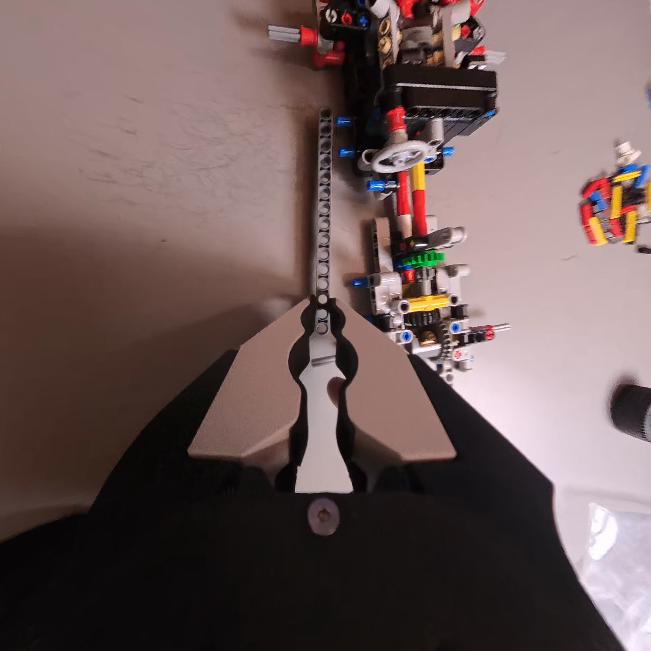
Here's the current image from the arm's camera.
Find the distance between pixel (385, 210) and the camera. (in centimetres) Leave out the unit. 16.8
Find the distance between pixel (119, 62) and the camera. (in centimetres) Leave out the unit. 12.8
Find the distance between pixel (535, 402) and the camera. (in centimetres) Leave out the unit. 21.3
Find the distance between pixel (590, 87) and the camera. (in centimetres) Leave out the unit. 19.7
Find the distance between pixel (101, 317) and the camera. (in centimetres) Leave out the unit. 13.6
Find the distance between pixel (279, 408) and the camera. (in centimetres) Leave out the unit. 7.5
